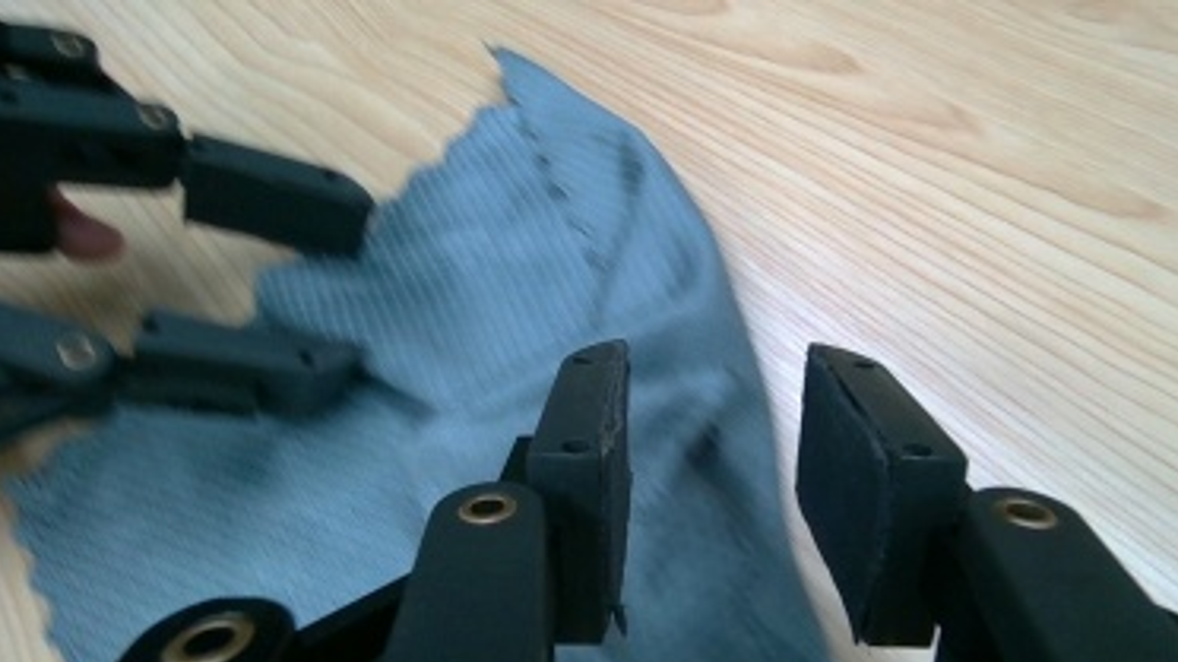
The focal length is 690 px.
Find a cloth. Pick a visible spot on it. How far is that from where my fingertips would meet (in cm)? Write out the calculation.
Where the fingertips would meet: pixel (715, 420), depth ≈ 11.2 cm
Cloth: pixel (543, 254), depth ≈ 17.5 cm
Ahead = object depth − fingertip depth = 17.5 − 11.2 = 6.3 cm
Right of the fingertips ≈ -3.9 cm
Down from the fingertips ≈ -3.8 cm
Distance = √(ahead² + right² + down²) = √(6.3² + (-3.9)² + (-3.8)²) = 8.3 cm
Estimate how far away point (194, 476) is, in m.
0.155
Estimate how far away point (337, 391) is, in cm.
15.9
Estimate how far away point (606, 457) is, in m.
0.075
